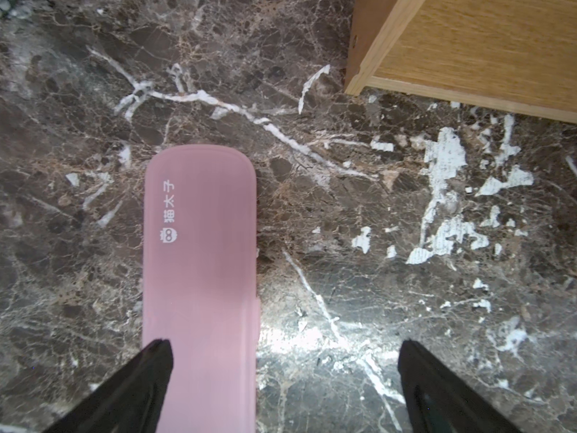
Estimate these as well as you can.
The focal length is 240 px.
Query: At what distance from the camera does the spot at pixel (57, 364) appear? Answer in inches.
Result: ~6.7 in
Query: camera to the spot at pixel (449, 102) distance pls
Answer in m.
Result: ~0.193 m
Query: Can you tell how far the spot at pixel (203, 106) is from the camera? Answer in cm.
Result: ~18.0 cm
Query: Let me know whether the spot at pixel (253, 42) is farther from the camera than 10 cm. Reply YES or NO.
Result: YES
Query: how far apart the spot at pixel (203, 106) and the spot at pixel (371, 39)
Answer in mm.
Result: ~120 mm
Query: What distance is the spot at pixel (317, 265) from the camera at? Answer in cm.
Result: ~18.4 cm
